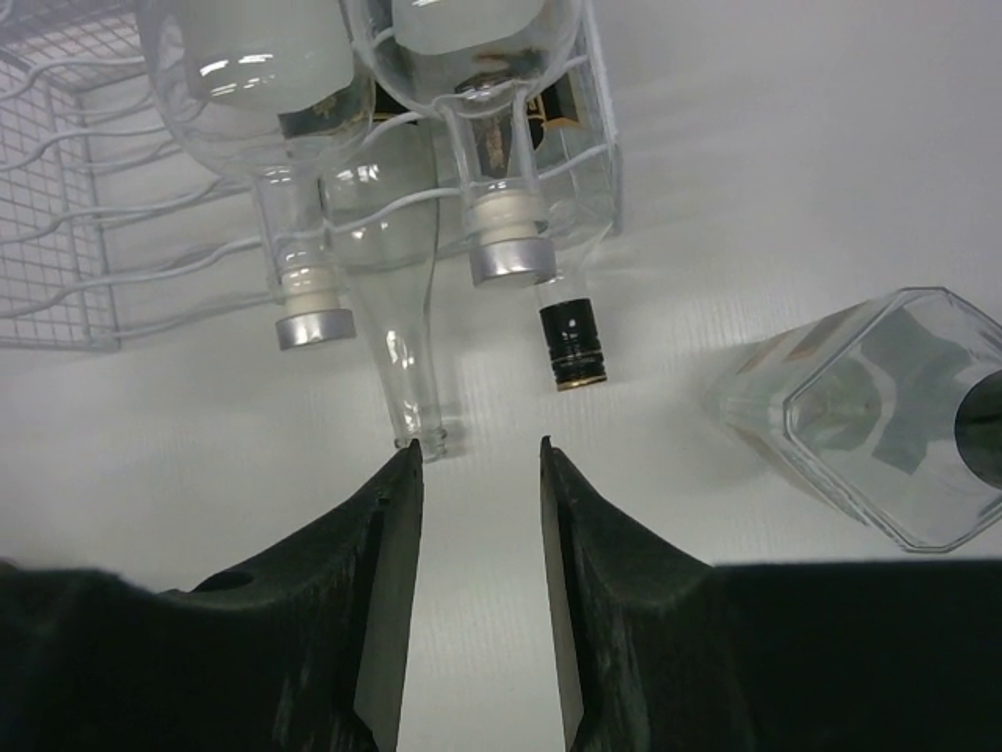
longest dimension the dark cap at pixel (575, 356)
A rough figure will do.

5 centimeters

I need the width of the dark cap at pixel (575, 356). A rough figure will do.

3 centimeters

